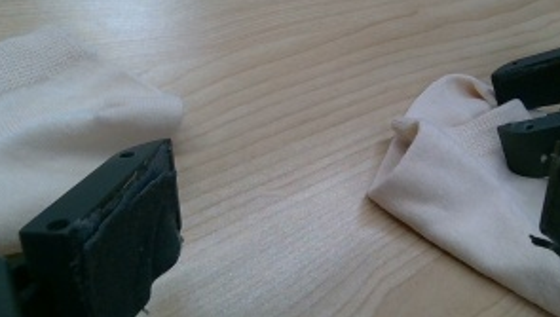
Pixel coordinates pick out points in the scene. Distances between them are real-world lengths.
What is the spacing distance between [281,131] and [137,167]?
0.278 ft

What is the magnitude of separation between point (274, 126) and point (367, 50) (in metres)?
0.08

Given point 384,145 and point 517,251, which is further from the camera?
point 384,145

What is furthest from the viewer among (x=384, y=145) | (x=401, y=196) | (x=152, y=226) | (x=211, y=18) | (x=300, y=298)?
(x=211, y=18)

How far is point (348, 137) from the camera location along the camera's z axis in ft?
0.54

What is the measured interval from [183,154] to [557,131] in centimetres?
13.3

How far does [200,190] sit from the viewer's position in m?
0.14

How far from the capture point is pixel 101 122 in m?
0.13

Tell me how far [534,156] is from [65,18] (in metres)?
0.20

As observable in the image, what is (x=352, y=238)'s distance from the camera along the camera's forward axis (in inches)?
5.38

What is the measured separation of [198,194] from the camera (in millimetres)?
137

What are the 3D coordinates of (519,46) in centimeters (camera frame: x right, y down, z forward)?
(14.6, -6.9, 23.7)

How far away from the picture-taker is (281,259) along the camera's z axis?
0.13m

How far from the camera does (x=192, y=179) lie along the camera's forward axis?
0.461 ft

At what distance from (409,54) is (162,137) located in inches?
5.32

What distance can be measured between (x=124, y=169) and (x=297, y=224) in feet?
0.23

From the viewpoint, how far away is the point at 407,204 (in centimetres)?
14.2

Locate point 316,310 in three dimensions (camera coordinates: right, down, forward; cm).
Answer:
(1.1, 4.4, 12.0)

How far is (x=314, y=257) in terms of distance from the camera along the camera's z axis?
0.13m

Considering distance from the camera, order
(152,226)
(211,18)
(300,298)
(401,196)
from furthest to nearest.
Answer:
(211,18) > (401,196) > (300,298) > (152,226)

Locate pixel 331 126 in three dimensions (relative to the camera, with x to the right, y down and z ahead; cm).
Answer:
(2.1, -1.3, 16.7)

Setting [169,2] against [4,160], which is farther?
[169,2]
